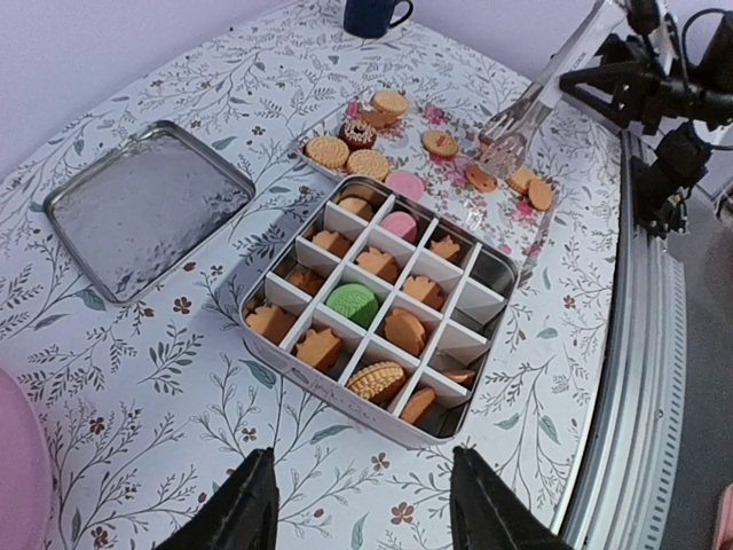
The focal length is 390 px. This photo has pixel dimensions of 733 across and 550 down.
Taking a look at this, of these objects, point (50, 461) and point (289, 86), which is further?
point (289, 86)

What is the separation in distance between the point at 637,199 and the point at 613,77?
353mm

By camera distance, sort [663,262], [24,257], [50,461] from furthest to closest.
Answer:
1. [663,262]
2. [24,257]
3. [50,461]

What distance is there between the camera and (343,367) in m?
0.307

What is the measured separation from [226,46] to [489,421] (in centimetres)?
62.9

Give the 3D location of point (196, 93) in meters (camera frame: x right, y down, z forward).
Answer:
(-0.224, -0.237, 0.457)

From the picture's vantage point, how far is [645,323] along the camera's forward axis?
40.4cm

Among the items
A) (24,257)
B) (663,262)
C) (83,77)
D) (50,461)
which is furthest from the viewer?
(663,262)

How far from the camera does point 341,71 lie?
1.763 ft

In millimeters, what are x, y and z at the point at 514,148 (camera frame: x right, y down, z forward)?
(159, -127, 375)

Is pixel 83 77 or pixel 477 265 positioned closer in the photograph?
pixel 477 265

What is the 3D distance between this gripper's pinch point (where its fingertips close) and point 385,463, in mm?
212

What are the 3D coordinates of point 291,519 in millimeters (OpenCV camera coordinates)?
(-53, 184, 244)

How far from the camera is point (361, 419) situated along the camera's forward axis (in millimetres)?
288

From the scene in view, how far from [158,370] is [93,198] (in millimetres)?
208

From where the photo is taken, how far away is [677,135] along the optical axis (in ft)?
1.444

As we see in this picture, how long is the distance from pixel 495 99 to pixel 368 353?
0.509 m

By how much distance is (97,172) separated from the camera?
36.2 cm

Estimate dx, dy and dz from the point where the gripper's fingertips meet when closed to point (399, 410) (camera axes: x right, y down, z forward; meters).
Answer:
(0.024, 0.044, 0.161)

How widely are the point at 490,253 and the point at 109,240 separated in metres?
0.365

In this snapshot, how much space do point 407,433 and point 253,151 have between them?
335 mm

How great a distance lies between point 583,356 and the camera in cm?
36.3

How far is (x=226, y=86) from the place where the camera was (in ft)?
1.556

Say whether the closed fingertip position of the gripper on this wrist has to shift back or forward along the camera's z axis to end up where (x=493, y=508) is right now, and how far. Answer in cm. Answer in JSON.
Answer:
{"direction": "back", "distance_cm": 3.1}

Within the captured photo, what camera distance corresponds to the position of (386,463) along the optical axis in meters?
0.280

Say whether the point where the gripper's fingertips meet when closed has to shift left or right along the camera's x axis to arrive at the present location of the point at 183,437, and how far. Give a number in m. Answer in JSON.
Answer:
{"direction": "left", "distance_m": 0.137}
